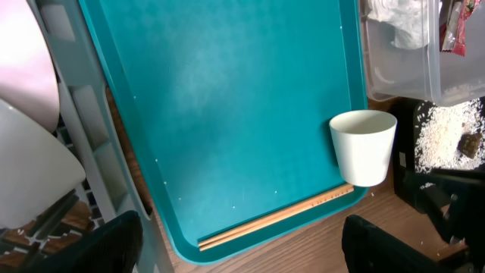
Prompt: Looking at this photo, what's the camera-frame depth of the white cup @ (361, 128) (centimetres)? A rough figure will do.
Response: About 33 centimetres

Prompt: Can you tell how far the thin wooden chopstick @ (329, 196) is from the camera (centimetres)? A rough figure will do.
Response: About 37 centimetres

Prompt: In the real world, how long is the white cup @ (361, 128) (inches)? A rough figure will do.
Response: About 4 inches

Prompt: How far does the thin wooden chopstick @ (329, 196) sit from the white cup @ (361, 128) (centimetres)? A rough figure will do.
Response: About 11 centimetres

